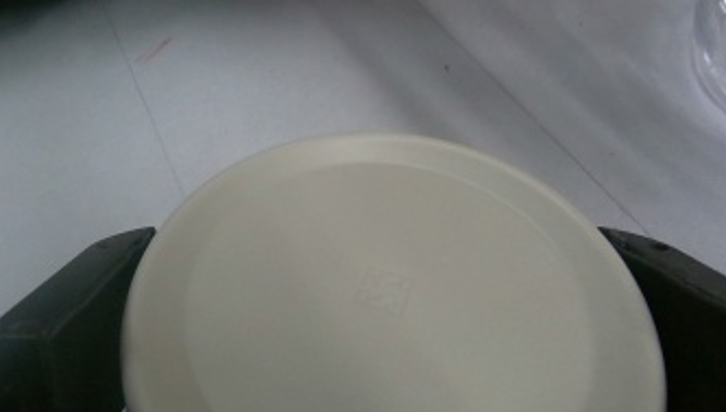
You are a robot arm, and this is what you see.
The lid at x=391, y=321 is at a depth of 0.068 m.
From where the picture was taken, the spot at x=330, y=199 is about 0.080 m away.
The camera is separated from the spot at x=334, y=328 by 0.067 m.
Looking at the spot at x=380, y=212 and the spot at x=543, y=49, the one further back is the spot at x=543, y=49.
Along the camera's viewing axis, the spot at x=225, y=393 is 0.060 m out.
